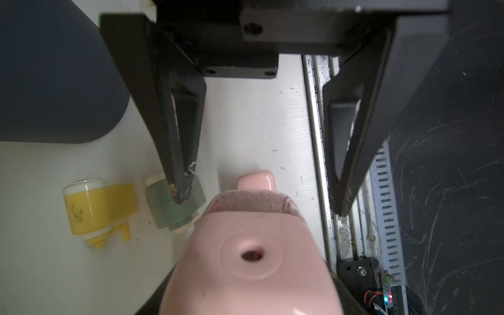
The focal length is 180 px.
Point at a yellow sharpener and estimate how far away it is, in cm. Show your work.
Position in the image: (100, 201)
Endpoints: (96, 178), (108, 237)
Size in pixels = √((108 − 96)² + (237 − 178)²) = 60 px
True size ≈ 7.8 cm
Distance from the camera = focal length × true size ÷ size in pixels = 180 × 7.8 ÷ 60 = 23.4 cm
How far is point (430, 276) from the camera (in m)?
0.308
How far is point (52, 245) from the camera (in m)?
0.299
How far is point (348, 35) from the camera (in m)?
0.067
